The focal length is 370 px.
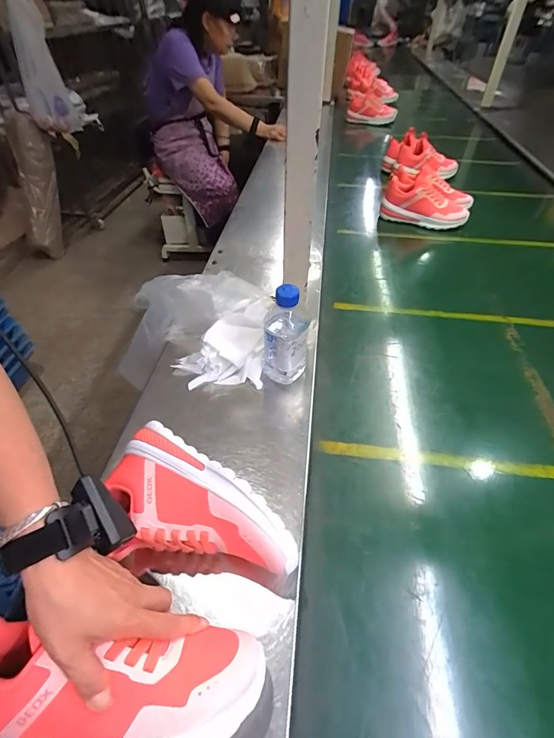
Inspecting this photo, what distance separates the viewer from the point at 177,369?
0.614 meters

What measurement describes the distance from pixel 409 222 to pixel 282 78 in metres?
1.383

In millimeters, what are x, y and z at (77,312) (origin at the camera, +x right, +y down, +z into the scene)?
(-999, -283, 1847)

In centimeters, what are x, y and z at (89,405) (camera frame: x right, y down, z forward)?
(-72.4, 14.0, 142.8)

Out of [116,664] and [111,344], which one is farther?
[111,344]

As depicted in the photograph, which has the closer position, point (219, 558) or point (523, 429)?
point (219, 558)

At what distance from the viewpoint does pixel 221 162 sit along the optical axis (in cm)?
174.8

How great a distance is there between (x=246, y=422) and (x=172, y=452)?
147mm

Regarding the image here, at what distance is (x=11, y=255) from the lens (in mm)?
2040

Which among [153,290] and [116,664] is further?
[153,290]

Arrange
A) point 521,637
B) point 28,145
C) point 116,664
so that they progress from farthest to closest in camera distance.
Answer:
point 28,145
point 521,637
point 116,664

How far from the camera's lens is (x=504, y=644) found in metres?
0.381

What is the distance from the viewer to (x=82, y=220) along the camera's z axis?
7.413 ft

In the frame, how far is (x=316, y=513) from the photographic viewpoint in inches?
18.69

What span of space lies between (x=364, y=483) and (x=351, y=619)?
16.0cm

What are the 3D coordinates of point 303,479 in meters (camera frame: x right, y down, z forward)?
(0.035, 0.143, 0.477)

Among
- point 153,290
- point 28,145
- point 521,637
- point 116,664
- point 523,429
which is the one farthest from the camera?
point 28,145

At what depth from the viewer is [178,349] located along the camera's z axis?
26.21 inches

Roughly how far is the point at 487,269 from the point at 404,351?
0.819 m

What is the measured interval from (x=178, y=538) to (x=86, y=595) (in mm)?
113

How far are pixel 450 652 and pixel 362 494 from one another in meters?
0.179

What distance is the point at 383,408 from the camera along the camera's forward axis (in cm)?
59.0

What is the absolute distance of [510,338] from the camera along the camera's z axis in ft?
2.319
